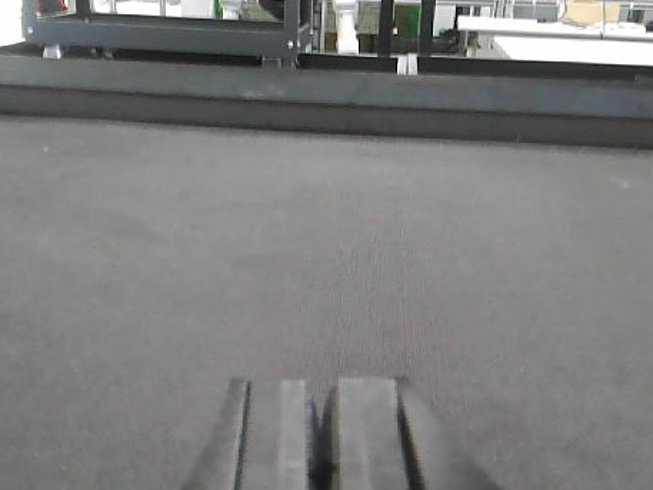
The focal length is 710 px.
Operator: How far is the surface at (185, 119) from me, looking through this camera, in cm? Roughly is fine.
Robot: 99 centimetres
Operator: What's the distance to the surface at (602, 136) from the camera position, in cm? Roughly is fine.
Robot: 93 centimetres
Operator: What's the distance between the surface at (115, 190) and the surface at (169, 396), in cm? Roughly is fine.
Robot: 38 centimetres
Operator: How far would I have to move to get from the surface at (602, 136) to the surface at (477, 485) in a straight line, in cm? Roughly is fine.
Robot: 93 centimetres
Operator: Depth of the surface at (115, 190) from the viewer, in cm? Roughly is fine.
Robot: 73 centimetres
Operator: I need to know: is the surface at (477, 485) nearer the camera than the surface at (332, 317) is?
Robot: yes
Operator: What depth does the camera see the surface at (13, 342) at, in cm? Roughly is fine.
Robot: 46 centimetres
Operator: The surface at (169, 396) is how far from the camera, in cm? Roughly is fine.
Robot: 41 centimetres
